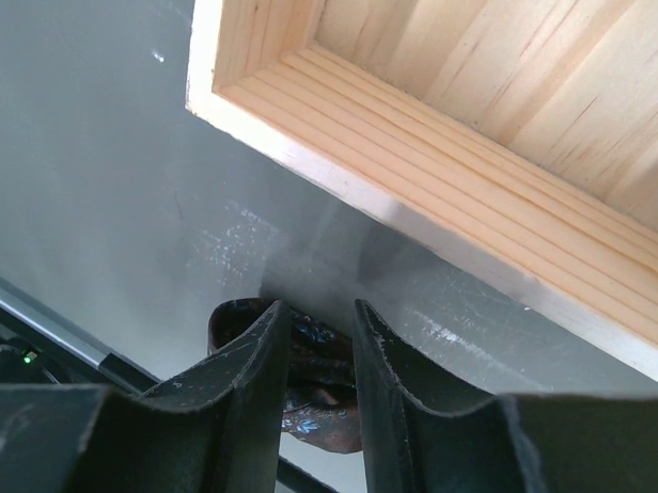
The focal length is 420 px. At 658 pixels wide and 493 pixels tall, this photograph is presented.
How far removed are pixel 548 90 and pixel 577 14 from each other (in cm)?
1.6

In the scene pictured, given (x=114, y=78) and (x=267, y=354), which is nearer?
(x=267, y=354)

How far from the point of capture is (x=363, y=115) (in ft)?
0.302

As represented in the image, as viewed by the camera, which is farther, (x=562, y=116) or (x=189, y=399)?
(x=562, y=116)

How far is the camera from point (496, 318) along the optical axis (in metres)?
0.144

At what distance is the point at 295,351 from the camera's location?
0.168 meters

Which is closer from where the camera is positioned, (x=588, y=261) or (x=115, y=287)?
(x=588, y=261)

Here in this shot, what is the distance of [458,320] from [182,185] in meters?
0.120

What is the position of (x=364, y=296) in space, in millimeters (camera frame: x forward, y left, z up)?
(164, -14, -19)

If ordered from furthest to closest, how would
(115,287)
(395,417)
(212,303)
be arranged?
(115,287) → (212,303) → (395,417)

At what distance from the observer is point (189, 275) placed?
0.670 feet

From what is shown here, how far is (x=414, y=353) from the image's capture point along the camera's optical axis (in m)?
0.095

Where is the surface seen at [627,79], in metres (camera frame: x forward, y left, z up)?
(0.089, -0.064, 0.036)

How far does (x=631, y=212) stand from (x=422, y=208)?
66 millimetres

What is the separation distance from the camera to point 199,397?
0.221 ft

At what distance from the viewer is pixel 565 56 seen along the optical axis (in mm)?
91

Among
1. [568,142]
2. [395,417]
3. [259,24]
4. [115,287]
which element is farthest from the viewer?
[115,287]

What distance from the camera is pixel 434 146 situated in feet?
0.307

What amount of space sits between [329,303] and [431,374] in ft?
0.308

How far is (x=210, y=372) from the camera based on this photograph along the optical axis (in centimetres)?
8.2

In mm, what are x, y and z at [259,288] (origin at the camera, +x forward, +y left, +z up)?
(188, 31, -19)

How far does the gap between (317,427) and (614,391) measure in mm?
105

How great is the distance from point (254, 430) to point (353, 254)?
0.090 m
